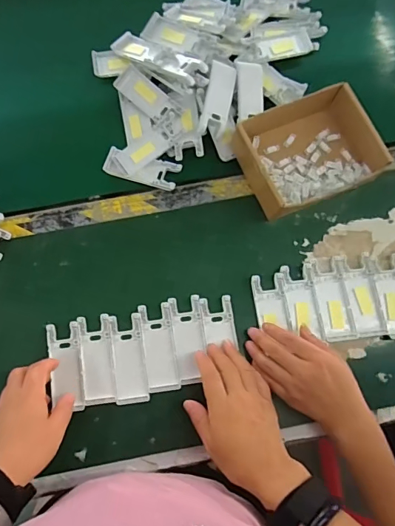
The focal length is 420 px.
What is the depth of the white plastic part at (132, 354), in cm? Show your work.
Edge pixels: (135, 314), (142, 402)
Real span ≈ 10.8 cm
Span in the image = sqrt((142 - 135)^2 + (402 - 314)^2) = 88 px
Distance = focal length * real span / span in the image = 420 * 10.8 / 88 = 51.5 cm
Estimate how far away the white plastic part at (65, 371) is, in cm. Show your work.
Edge pixels: (71, 321), (80, 410)
Real span ≈ 11.0 cm
Span in the image = sqrt((80 - 71)^2 + (410 - 321)^2) = 89 px
Distance = focal length * real span / span in the image = 420 * 11.0 / 89 = 51.9 cm
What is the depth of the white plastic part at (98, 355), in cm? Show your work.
Edge pixels: (101, 315), (110, 402)
Real span ≈ 10.8 cm
Span in the image = sqrt((110 - 101)^2 + (402 - 315)^2) = 87 px
Distance = focal length * real span / span in the image = 420 * 10.8 / 87 = 52.1 cm
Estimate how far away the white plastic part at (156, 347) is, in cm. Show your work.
Edge pixels: (143, 305), (157, 392)
Real span ≈ 10.9 cm
Span in the image = sqrt((157 - 143)^2 + (392 - 305)^2) = 88 px
Distance = focal length * real span / span in the image = 420 * 10.9 / 88 = 52.0 cm
